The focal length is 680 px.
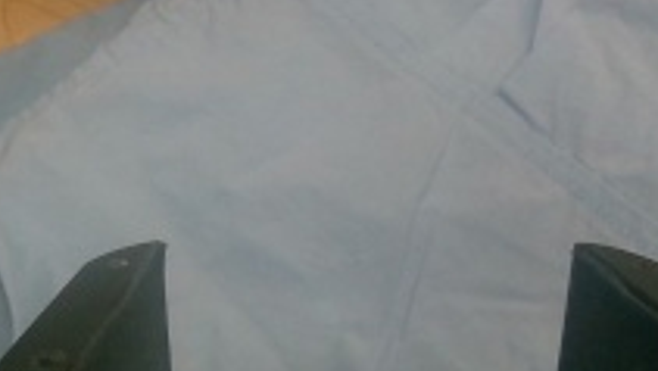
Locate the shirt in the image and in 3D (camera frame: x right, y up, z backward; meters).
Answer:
(463, 107), at (0.031, 0.018, -0.160)

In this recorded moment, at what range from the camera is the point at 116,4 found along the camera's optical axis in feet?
0.69

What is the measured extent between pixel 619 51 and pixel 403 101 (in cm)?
4.9

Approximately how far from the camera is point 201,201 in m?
0.15

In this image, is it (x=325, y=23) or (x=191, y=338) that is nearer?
(x=191, y=338)

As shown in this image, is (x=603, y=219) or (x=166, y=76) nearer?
(x=603, y=219)

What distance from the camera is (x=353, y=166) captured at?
0.505 feet

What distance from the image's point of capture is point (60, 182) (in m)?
0.15

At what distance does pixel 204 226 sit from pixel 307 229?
2.3cm

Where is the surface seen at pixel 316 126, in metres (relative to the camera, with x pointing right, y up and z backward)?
(-0.003, 0.013, -0.160)

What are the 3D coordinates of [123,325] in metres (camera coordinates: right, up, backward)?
(-0.023, -0.016, -0.075)

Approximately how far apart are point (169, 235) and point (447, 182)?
0.06 m

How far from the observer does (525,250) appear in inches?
5.47

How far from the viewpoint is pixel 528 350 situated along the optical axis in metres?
0.13

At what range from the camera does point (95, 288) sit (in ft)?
0.26

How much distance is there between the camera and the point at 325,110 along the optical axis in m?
0.16

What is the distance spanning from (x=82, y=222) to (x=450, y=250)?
0.08 m
